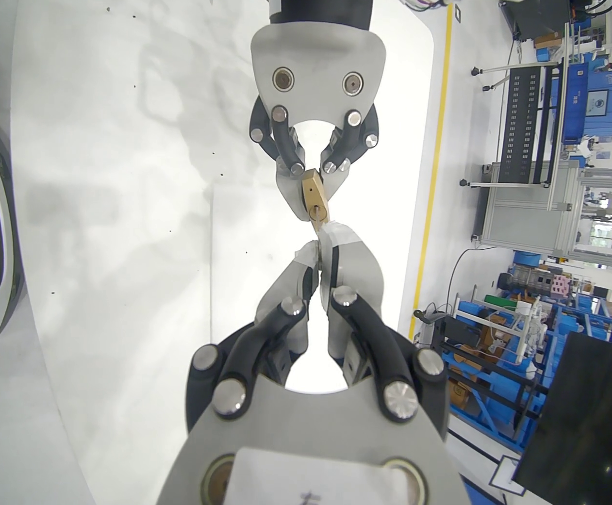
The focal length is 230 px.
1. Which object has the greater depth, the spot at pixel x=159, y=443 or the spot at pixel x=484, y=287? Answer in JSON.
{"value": "spot at pixel x=484, y=287"}
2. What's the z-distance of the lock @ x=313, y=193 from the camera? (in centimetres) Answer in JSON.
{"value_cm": 16.4}
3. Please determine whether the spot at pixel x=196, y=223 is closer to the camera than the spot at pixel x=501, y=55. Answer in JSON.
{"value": true}
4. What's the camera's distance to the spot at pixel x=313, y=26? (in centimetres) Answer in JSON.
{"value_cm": 10.6}
